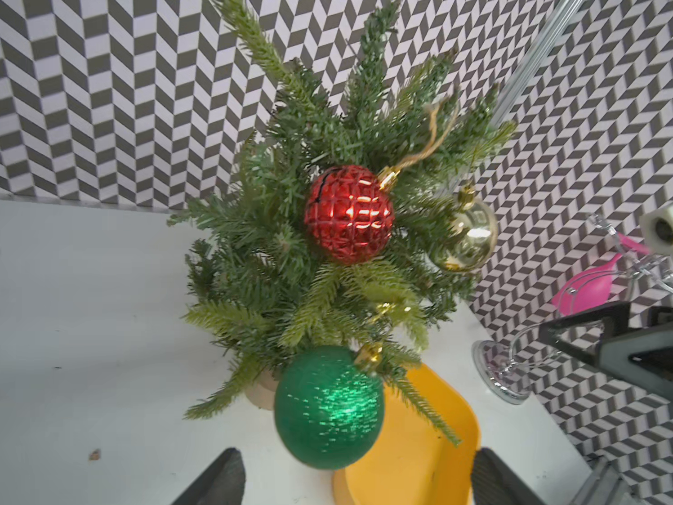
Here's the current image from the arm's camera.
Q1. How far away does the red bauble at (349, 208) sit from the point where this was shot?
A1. 180 millimeters.

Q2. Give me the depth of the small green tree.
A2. 228 millimeters.

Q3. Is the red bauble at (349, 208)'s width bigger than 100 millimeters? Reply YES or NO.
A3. NO.

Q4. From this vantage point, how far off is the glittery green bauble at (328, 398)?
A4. 151 millimeters.

